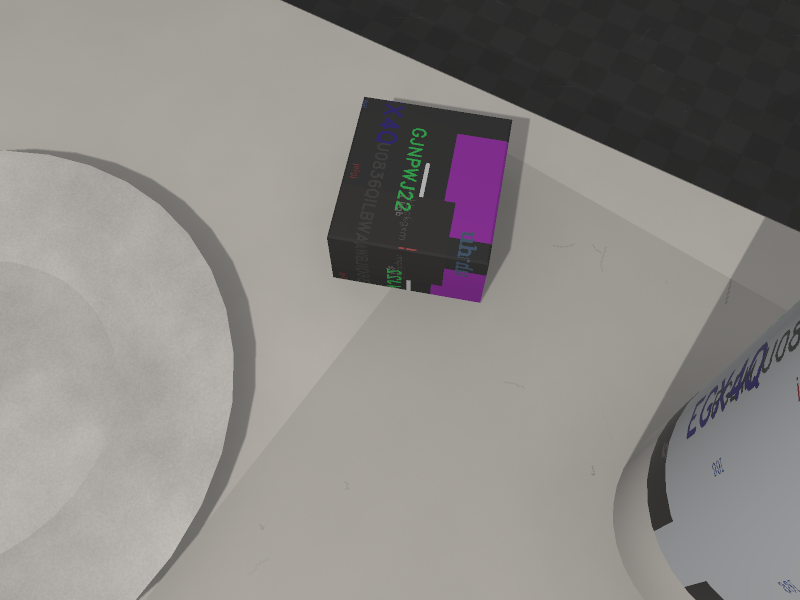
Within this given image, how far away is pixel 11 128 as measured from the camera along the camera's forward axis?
1.088ft

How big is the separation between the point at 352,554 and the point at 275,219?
0.133 m

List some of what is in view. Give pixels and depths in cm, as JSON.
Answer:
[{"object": "box", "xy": [419, 199], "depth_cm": 27.9}]

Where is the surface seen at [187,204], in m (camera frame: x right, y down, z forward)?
(-0.086, -0.038, 0.316)

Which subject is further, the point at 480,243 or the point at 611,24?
the point at 611,24

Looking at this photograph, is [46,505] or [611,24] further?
[611,24]

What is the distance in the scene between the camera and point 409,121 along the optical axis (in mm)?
294

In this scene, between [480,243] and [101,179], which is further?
[101,179]

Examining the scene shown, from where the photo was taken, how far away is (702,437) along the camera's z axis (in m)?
0.189

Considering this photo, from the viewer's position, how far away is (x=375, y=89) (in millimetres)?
341

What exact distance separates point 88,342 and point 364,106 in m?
0.134

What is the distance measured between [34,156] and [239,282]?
3.77 inches

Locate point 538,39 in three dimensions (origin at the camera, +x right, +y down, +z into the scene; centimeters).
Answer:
(21.9, -41.1, 123.9)

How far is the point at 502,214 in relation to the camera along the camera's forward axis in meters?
0.315

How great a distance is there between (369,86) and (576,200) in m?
0.103

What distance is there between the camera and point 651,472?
0.745 feet

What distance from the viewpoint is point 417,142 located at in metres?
0.290

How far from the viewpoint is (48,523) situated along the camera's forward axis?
25.9 centimetres
